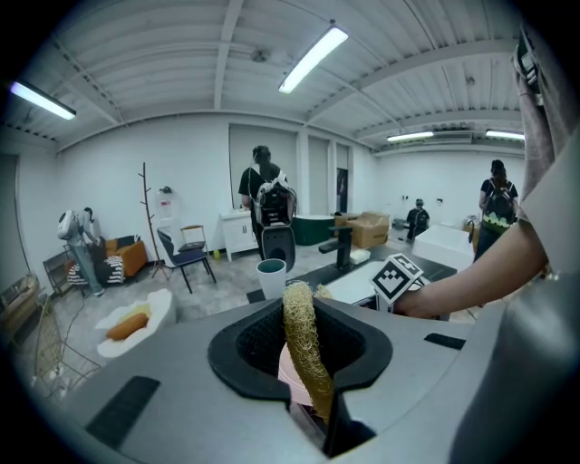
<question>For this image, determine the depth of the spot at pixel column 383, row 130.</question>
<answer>About 2.621 metres.</answer>
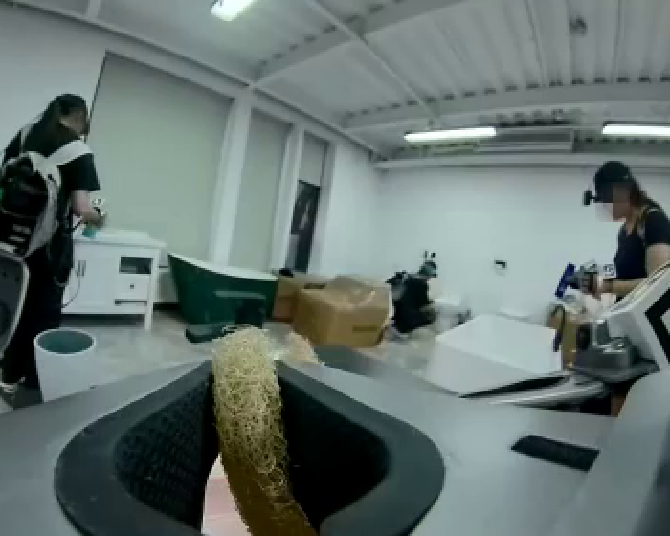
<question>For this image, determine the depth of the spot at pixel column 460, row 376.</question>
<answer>About 1.819 metres.</answer>
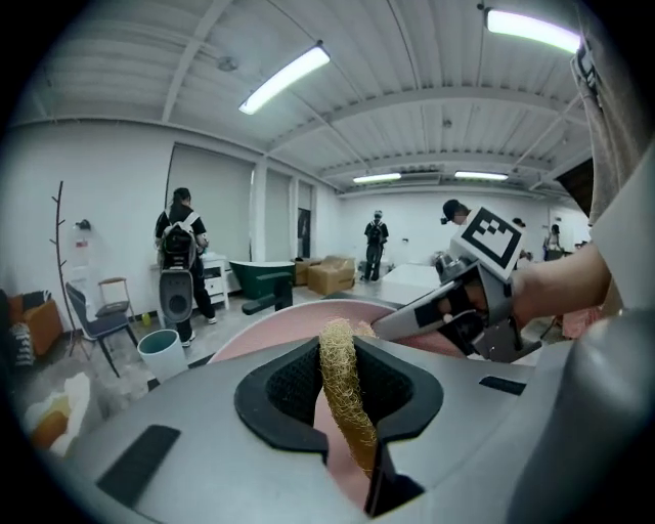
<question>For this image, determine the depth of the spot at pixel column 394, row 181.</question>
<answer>About 3.987 metres.</answer>
